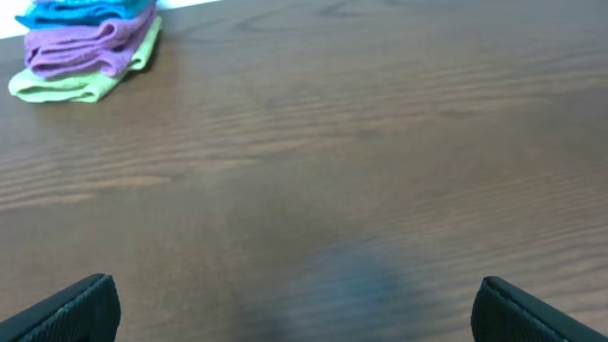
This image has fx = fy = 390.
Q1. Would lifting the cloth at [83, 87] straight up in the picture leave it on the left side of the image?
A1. yes

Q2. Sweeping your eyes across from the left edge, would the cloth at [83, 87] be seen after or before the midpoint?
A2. before

